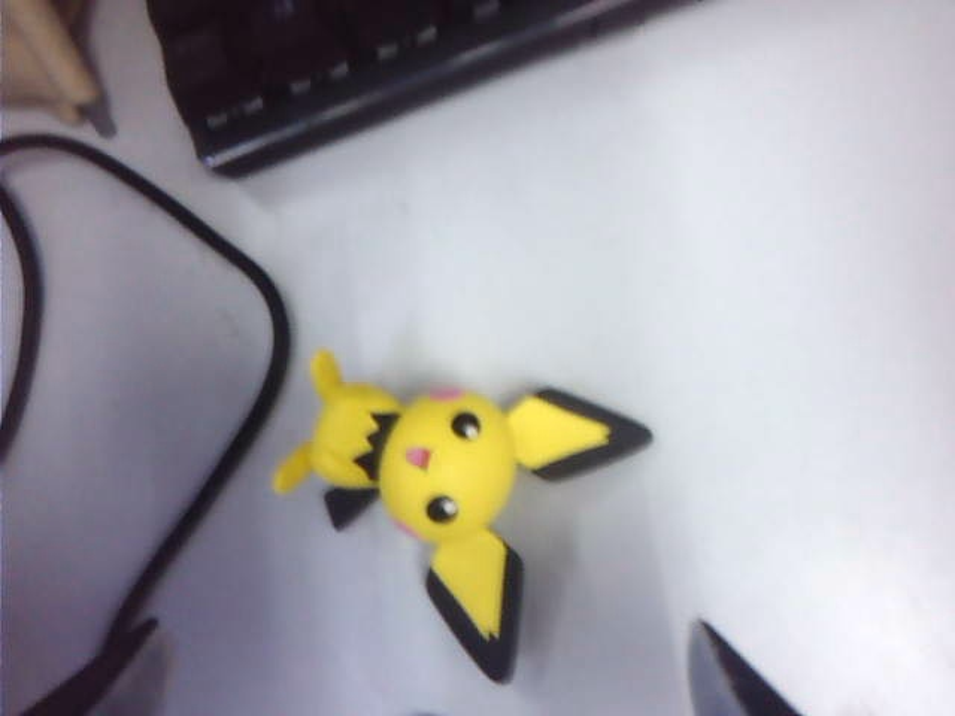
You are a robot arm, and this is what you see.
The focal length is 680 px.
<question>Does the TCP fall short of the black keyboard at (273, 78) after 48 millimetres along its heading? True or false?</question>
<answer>True</answer>
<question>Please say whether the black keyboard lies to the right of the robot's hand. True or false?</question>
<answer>False</answer>
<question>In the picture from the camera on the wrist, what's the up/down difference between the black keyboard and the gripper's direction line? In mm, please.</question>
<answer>Up by 59 millimetres</answer>
